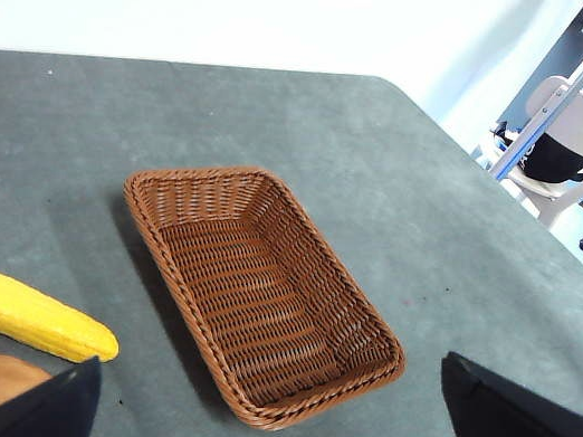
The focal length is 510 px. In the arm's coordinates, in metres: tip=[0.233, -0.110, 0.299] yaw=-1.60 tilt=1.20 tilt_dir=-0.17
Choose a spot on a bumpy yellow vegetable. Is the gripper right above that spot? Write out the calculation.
Bumpy yellow vegetable: pixel (31, 316)
Where the gripper would land: below the picture
Gap right in the picture ≈ -0.112 m
Gap up in the picture ≈ 0.186 m
Picture right, in the arm's axes = (cos(yaw), sin(yaw)) = (cos(-1.60), sin(-1.60)) = (-0.029, -1.000)
Picture up, in the arm's axes = (-sin(yaw), cos(yaw)) = (1.000, -0.029)
Move = gap right · picture right + gap up · picture up = -0.112 · (-0.029, -1.000) + 0.186 · (1.000, -0.029) = (0.189, 0.107) m
Goal = tip + move = (0.233, -0.110) + (0.189, 0.107) = (0.422, -0.003) m
Length of the move = √(0.189² + 0.107²) = 0.217 m
Lined up (within 0.02 m)? 0.217 ≥ 0.02, so no
